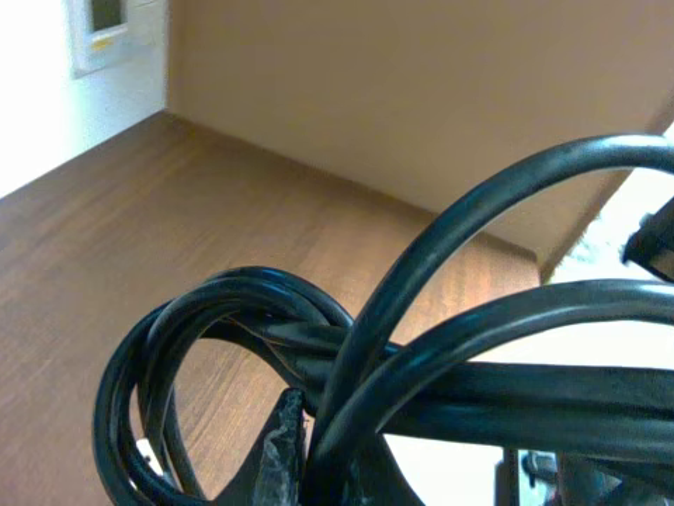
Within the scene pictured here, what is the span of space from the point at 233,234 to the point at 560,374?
658mm

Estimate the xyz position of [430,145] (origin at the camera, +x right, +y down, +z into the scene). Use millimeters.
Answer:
(168, -194, 826)

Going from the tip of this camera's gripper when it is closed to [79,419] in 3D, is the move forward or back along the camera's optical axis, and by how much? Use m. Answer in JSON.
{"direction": "forward", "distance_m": 0.339}

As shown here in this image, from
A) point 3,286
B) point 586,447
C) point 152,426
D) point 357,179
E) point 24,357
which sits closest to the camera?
point 586,447

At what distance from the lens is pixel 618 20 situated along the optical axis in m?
0.65

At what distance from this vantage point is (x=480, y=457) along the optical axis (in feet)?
1.69

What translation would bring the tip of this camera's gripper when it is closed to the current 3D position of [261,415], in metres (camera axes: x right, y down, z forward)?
(-0.078, 0.139, 0.390)

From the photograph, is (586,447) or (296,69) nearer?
(586,447)

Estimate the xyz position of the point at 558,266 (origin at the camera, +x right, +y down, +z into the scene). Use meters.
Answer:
(0.414, 0.025, 0.856)

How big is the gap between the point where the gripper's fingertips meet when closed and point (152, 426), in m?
0.07

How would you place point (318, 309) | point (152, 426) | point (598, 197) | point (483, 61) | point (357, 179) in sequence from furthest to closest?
point (357, 179)
point (598, 197)
point (483, 61)
point (152, 426)
point (318, 309)

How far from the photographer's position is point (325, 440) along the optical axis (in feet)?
0.24

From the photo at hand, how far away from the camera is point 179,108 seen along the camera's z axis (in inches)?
37.05

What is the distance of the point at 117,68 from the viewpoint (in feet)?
2.49

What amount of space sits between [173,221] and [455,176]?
0.50 meters

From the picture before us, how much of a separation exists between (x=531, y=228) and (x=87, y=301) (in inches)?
29.24

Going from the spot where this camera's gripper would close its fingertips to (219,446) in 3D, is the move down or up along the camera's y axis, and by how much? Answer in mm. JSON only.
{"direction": "down", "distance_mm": 158}

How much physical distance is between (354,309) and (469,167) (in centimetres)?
36.9

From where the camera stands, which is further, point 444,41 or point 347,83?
point 347,83

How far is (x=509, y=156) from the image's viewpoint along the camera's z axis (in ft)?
2.61

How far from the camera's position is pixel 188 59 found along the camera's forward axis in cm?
87.8

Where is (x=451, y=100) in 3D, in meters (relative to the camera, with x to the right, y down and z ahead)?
(0.194, -0.258, 0.774)

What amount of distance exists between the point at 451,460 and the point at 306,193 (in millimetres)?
509

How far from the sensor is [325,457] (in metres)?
0.07

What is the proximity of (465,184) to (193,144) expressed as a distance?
0.52 m

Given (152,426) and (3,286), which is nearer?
(152,426)

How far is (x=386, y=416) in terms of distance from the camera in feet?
0.24
